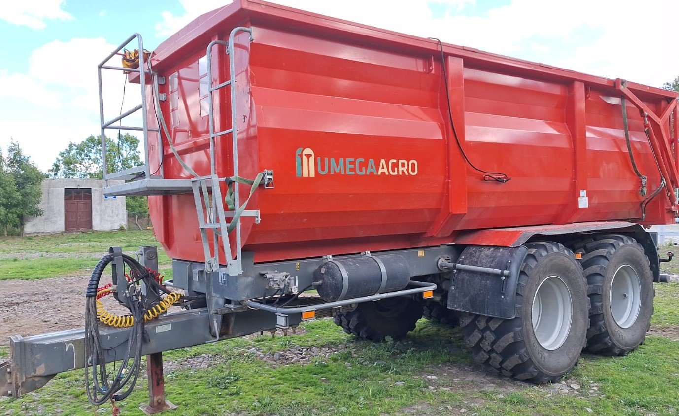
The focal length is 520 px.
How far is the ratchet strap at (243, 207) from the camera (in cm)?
342.0
